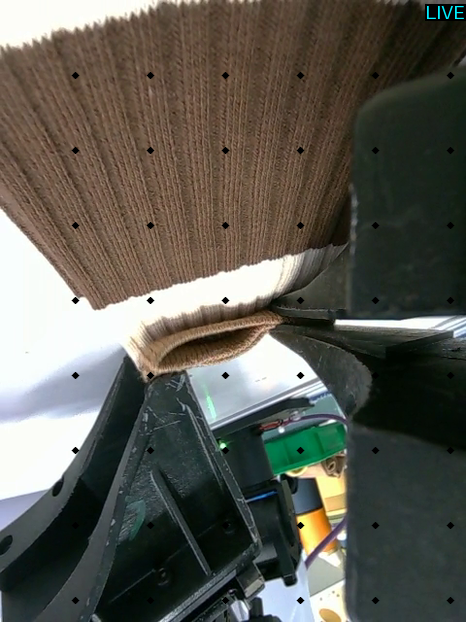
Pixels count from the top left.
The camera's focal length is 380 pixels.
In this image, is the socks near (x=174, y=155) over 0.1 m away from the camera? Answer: nope
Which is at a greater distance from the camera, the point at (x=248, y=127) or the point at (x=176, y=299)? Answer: the point at (x=176, y=299)
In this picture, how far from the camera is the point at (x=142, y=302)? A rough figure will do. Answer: 0.11 m
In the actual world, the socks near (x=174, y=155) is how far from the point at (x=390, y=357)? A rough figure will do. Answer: 0.05 m
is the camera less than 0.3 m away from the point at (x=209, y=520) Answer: yep
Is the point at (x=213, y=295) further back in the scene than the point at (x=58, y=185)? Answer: yep
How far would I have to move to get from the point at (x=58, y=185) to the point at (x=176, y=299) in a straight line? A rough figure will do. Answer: 0.05 m
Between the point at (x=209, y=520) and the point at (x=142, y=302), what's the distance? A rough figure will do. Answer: 0.10 m
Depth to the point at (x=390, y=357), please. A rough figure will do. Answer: 0.05 m
